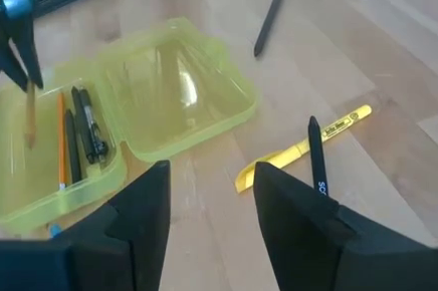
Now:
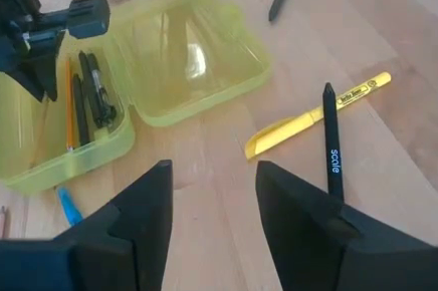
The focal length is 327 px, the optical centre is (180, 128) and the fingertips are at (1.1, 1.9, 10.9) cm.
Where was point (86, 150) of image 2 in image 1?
[78, 187]
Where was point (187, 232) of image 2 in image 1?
[180, 267]
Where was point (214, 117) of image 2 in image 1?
[204, 152]
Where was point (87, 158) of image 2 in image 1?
[80, 194]
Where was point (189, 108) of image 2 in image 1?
[180, 143]
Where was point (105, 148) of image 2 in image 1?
[98, 184]
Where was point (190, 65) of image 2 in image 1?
[181, 100]
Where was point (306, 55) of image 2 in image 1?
[291, 89]
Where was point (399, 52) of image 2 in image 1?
[377, 85]
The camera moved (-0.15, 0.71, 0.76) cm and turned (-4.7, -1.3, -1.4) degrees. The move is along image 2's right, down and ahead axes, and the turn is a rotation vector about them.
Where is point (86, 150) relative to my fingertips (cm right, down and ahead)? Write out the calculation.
Same point in image 1: (78, 187)
Lens distortion: small
Corrected for the turn = (78, 187) rotated by (4.7, 1.3, 1.4) degrees = (86, 157)
Disparity in y = 157 − 150 = 7 px, too small to triangulate
Depth ≈ 29.2 cm
Right of the camera = (x − centre x) × depth ÷ focal length = (86 − 180) × 29.2 ÷ 327 = -8.4 cm
Down from the camera = (y − centre y) × depth ÷ focal length = (150 − 128) × 29.2 ÷ 327 = 2.0 cm
From the fingertips = (right, down, depth) − fingertips = (-8.4, 2.0, 29.2) − (1.1, 1.9, 10.9) = (-9.5, 0.1, 18.3) cm
Is that point where the fingertips would close? no
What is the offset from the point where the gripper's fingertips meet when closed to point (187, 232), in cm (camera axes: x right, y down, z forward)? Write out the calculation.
Same point in image 1: (180, 267)
Lens distortion: small
Corrected for the turn = (180, 267) rotated by (4.7, 1.3, 1.4) degrees = (184, 236)
Disparity in y = 236 − 232 = 4 px, too small to triangulate
Depth ≈ 25.4 cm
Right of the camera = (x − centre x) × depth ÷ focal length = (187 − 180) × 25.4 ÷ 327 = 0.5 cm
Down from the camera = (y − centre y) × depth ÷ focal length = (232 − 128) × 25.4 ÷ 327 = 8.1 cm
From the fingertips = (right, down, depth) − fingertips = (0.5, 8.1, 25.4) − (1.1, 1.9, 10.9) = (-0.6, 6.2, 14.5) cm
Is that point where the fingertips would close? no
